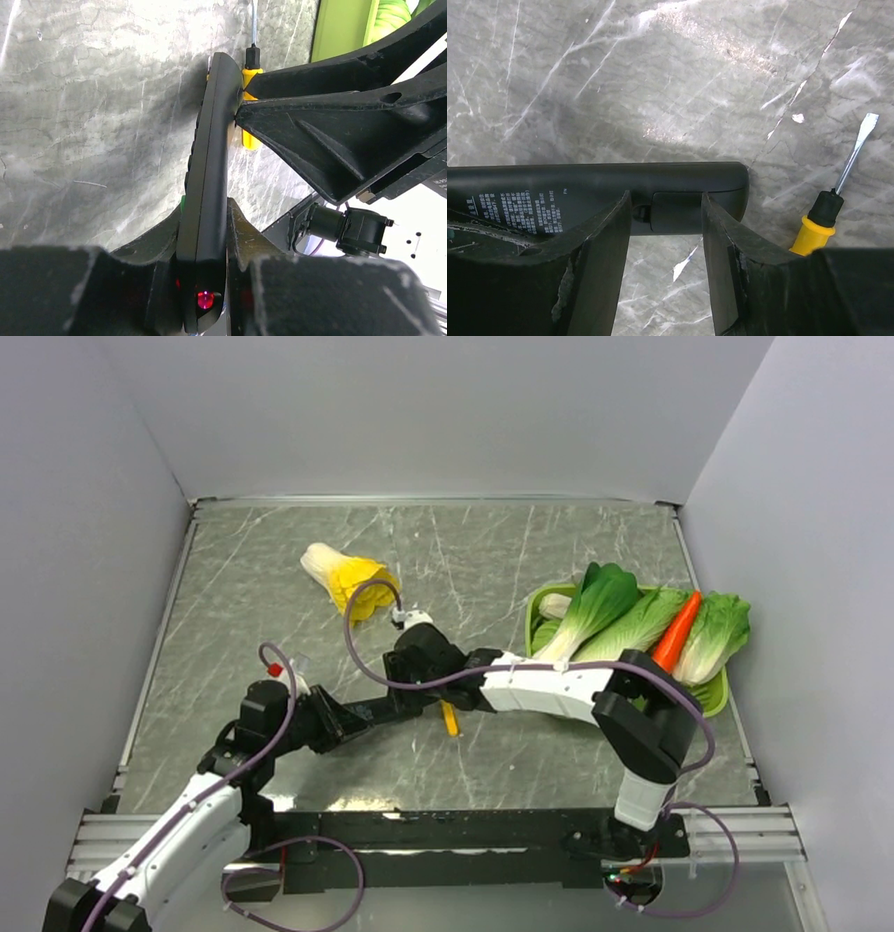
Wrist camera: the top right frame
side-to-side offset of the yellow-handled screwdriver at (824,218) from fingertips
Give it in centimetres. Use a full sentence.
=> With respect to the gripper tips, the lateral displacement of the yellow-handled screwdriver at (824,218) is 9.2 cm right.
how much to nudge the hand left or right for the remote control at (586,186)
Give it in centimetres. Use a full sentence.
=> Measured sideways from the fingers, the position of the remote control at (586,186) is 4.3 cm left.
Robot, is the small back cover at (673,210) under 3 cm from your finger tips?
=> Yes
